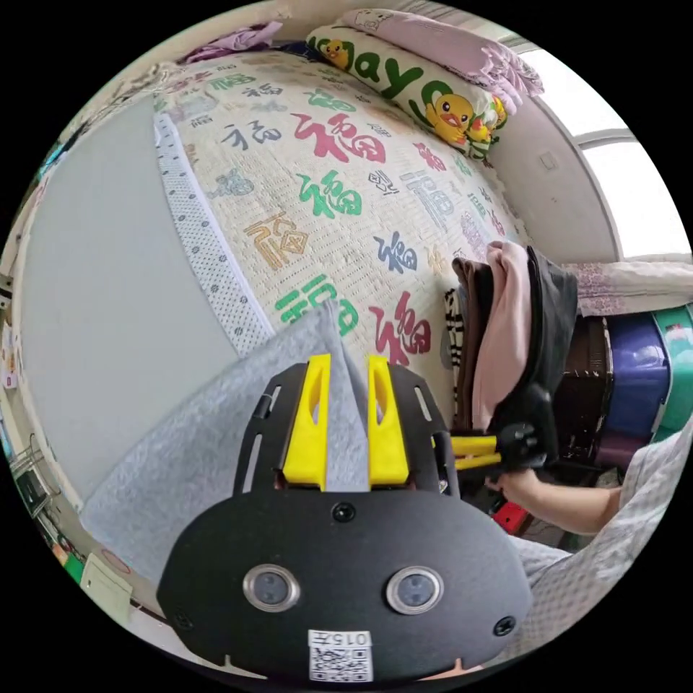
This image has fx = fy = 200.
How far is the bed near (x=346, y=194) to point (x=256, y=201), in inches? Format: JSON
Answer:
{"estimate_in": 6.0}
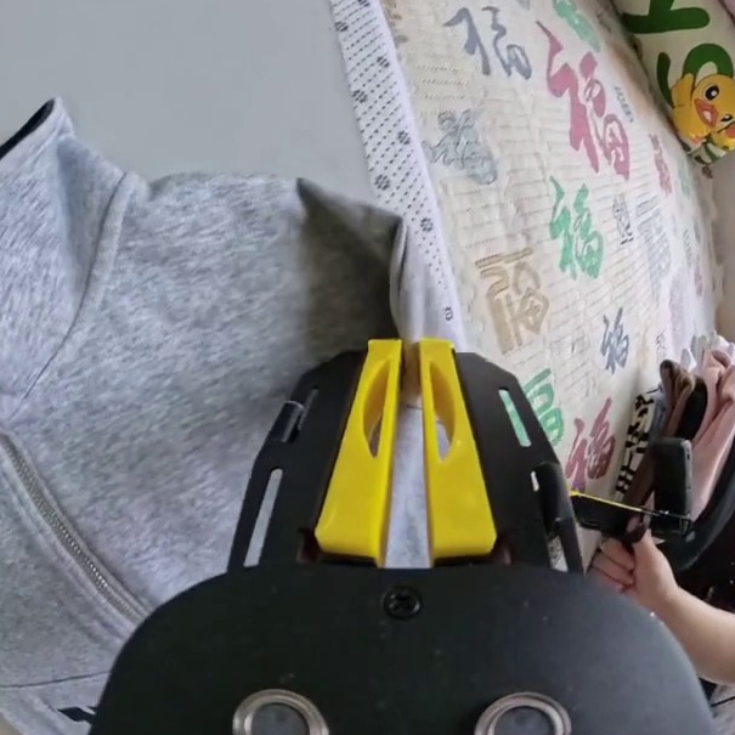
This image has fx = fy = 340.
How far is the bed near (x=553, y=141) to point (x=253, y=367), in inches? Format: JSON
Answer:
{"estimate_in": 13.9}
